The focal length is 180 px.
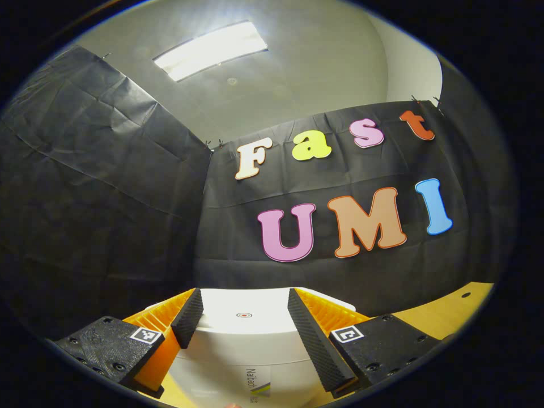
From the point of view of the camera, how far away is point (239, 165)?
3.457 ft

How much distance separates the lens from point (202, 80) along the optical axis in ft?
4.06

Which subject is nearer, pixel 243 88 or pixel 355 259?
pixel 355 259

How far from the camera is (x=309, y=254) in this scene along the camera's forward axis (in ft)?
2.46

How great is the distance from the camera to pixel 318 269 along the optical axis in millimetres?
709

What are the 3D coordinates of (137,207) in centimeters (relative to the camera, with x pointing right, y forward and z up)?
(-54.2, 58.3, -1.4)

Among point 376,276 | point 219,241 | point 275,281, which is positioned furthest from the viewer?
point 219,241

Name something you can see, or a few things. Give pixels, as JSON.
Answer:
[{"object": "white desktop bin", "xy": [245, 351]}, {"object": "table", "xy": [449, 311]}]

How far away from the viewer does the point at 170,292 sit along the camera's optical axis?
2.223 ft

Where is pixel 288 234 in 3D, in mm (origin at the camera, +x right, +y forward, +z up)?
(77, 818, -162)

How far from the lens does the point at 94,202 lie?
15.14 inches

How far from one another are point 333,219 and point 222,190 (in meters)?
0.66

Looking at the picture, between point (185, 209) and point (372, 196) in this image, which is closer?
point (372, 196)

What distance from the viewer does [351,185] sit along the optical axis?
76.8cm

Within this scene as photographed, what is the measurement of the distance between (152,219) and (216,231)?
0.39 meters

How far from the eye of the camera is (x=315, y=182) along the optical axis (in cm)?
84.8

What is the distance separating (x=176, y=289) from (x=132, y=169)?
0.69 meters

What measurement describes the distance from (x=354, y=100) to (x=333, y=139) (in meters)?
1.11
